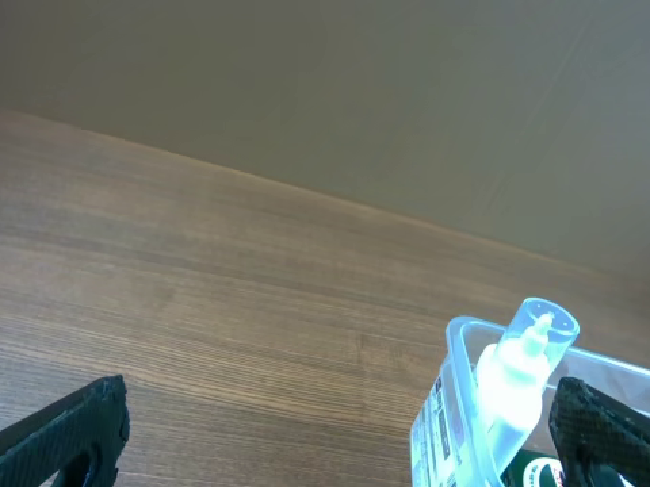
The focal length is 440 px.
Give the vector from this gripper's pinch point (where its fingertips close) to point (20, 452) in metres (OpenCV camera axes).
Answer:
(-0.049, -0.003, -0.028)

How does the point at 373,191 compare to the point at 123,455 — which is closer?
the point at 123,455

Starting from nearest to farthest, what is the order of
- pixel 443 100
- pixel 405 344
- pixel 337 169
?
pixel 405 344
pixel 443 100
pixel 337 169

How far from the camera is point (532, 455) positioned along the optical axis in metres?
0.280

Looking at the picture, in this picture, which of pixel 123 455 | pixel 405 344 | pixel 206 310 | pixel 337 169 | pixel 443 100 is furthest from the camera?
pixel 337 169

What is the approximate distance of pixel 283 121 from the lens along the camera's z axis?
573mm

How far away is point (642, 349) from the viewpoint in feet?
1.664

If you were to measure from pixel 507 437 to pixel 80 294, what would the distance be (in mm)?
309

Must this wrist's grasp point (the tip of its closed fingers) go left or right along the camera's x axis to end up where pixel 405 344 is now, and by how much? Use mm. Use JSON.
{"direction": "right", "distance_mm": 70}

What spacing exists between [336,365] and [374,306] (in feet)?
0.322

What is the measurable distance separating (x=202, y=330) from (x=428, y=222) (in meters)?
0.401

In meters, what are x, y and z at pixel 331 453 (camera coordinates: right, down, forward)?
(0.004, 0.135, 0.280)

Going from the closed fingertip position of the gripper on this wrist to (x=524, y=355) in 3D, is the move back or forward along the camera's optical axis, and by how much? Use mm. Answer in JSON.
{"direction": "forward", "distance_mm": 128}

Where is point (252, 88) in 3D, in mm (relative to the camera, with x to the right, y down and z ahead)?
(-90, -193, 553)

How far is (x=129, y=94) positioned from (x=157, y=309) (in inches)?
13.42

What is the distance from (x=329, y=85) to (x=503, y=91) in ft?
0.716

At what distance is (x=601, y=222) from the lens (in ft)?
2.082

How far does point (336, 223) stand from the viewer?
0.559 m

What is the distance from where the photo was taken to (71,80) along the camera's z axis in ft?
1.819

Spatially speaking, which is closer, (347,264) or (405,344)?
(405,344)

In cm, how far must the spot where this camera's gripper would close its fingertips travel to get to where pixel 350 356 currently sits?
27.3

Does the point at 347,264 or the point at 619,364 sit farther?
the point at 347,264

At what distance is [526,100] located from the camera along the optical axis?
54.8 centimetres

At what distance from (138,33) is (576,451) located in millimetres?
589

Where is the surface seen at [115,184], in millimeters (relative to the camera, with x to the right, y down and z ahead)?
(-229, -65, 491)

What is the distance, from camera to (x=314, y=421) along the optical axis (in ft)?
0.978

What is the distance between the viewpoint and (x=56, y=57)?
0.541 meters
